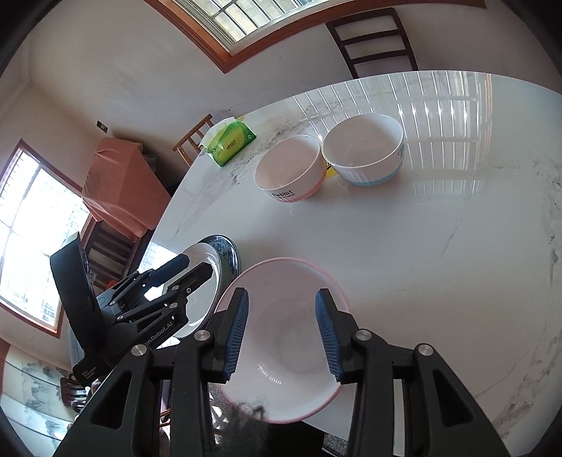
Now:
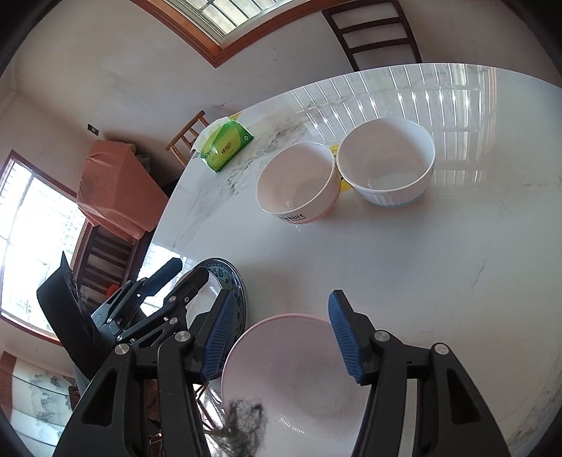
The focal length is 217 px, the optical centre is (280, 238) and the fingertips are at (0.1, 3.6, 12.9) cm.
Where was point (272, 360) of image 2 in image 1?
[258, 314]
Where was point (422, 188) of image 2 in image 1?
[393, 167]
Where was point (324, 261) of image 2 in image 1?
[310, 234]
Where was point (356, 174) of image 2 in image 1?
[339, 160]
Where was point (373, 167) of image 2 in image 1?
[354, 156]
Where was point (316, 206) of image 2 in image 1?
[303, 184]
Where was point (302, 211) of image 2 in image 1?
[291, 187]
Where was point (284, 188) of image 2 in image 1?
[279, 174]
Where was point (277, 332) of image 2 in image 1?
[263, 282]
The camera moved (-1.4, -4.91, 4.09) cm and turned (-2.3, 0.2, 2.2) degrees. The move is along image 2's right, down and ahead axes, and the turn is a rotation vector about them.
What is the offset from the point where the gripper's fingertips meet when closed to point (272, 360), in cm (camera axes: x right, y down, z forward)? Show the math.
In image 1: (258, 314)
Lens distortion: too large to triangulate
Depth by eye: about 19.9 cm
Right of the camera: about -0.8 cm
Down from the camera: about 12.6 cm
Offset = (right, down, depth) - fingertips = (-0.8, 12.6, 19.9) - (0.1, 3.6, 12.9) = (-0.9, 9.0, 7.0) cm
Would the fingertips close on that exact spot? no
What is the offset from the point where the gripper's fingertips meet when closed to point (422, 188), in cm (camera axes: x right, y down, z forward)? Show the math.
In image 1: (393, 167)
Lens distortion: too large to triangulate
Depth by eye: about 17.9 cm
Right of the camera: about 14.2 cm
Down from the camera: about -5.0 cm
Offset = (right, down, depth) - fingertips = (14.2, -5.0, 17.9) - (0.1, 3.6, 12.9) = (14.1, -8.6, 5.0) cm
Would the fingertips close on that exact spot? no
